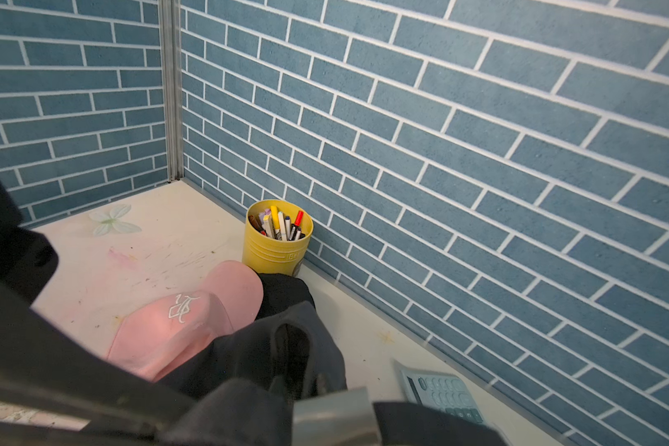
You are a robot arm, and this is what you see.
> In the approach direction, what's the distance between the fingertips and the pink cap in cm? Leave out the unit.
20.8
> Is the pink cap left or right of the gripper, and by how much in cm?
left 12.2
